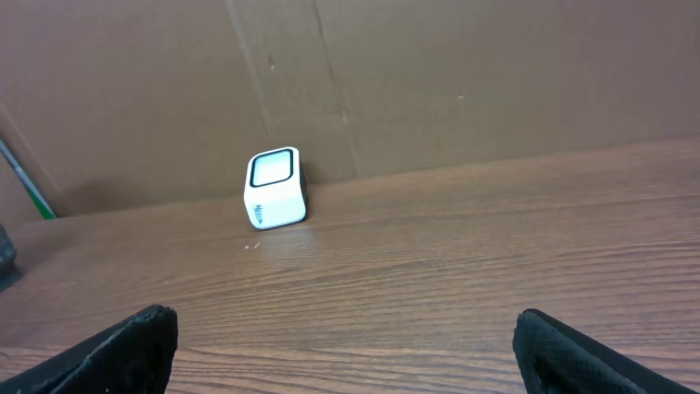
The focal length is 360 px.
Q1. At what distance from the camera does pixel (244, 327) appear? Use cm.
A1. 36.9 cm

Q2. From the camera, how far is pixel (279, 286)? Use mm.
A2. 419 mm

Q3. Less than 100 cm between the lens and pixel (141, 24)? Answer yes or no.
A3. Yes

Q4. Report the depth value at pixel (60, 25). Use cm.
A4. 65.1 cm

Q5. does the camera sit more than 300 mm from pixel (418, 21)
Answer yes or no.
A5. Yes

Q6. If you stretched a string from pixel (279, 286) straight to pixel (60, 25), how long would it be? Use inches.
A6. 26.0 in

